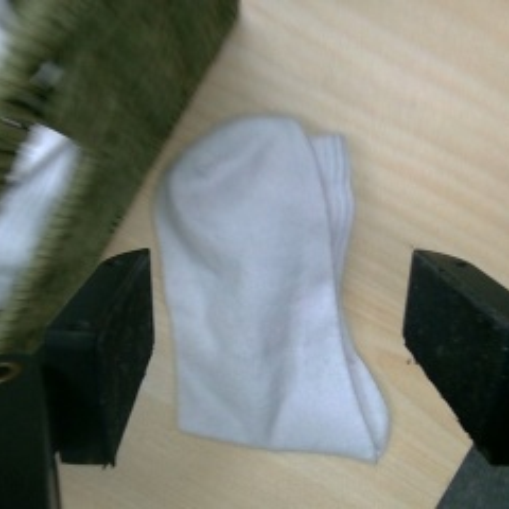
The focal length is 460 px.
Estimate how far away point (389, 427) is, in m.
0.205
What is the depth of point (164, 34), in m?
0.135
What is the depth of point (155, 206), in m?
0.201
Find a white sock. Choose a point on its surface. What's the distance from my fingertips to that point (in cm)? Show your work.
Where the fingertips would meet: at (277, 281), depth ≈ 11.2 cm
White sock: at (255, 211), depth ≈ 19.9 cm
Ahead = object depth − fingertip depth = 19.9 − 11.2 = 8.7 cm
Right of the fingertips ≈ -0.3 cm
Down from the fingertips ≈ -2.5 cm
Total distance = √(ahead² + right² + down²) = √(8.7² + (-0.3)² + (-2.5)²) = 9.1 cm
